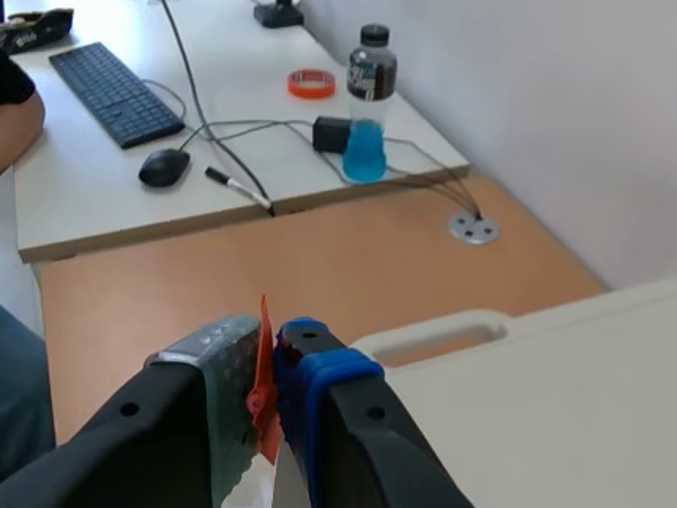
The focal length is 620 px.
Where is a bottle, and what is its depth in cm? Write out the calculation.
Position in the image: (373, 76)
Endpoints: (360, 180), (379, 25)
Span in the image = √((379 - 360)² + (180 - 25)²) = 156 px
True span ≈ 22.0 cm
Distance from the camera = focal length × true span / span in the image = 620 × 22.0 / 156 = 87.4 cm
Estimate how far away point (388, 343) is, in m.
0.446
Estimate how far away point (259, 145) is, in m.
1.008
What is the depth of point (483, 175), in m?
0.990
